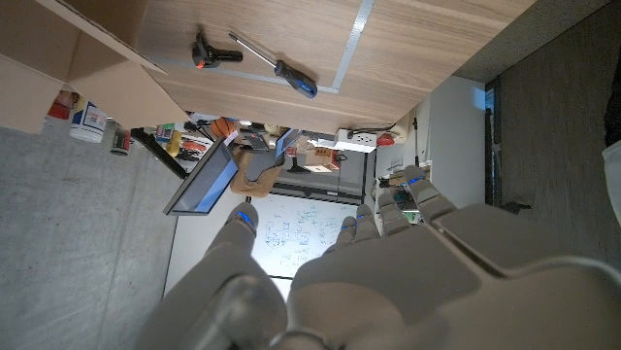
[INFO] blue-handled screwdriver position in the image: (292, 74)
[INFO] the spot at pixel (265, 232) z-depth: 2.21 m
